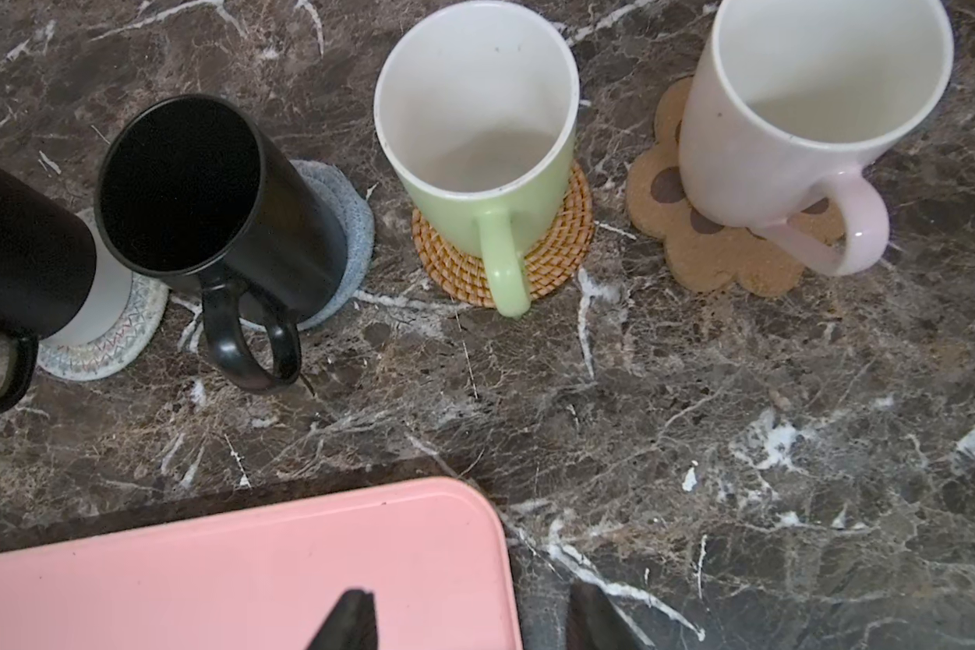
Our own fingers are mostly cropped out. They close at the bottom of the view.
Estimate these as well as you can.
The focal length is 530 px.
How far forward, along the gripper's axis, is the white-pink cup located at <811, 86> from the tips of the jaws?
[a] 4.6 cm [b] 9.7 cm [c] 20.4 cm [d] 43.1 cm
c
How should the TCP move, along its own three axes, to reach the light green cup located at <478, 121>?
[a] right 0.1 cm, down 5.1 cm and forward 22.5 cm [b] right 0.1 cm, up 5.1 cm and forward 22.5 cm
b
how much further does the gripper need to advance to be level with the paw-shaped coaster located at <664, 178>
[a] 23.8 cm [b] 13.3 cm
a
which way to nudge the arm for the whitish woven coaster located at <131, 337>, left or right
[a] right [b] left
b
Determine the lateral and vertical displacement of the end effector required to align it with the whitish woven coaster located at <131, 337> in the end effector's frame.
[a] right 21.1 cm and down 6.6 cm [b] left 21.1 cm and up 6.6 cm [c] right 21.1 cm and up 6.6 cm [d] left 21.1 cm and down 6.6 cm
d
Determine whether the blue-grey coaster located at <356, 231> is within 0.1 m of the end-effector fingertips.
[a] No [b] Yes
a
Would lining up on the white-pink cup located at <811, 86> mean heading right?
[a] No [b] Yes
b
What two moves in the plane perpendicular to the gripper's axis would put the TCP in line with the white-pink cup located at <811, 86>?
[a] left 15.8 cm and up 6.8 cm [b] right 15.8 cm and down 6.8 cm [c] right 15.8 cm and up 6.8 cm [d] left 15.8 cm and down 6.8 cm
c
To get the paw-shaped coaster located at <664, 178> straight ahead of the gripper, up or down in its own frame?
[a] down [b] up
b
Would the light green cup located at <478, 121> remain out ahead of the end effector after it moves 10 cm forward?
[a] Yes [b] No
a
